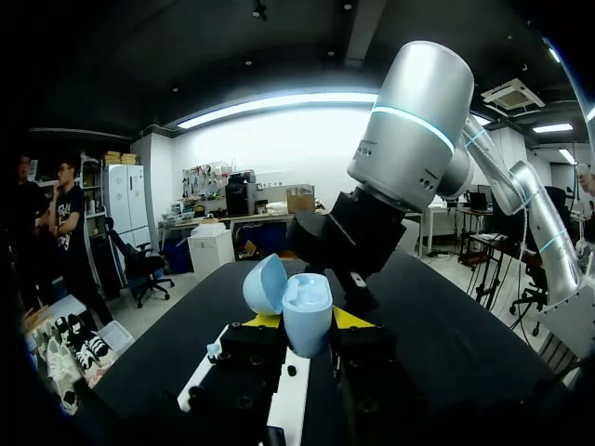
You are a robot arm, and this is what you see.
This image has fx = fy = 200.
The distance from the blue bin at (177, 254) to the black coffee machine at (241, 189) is 142.8 cm.
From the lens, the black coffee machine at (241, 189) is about 255.4 cm away.
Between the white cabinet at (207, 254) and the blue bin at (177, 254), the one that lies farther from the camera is the blue bin.
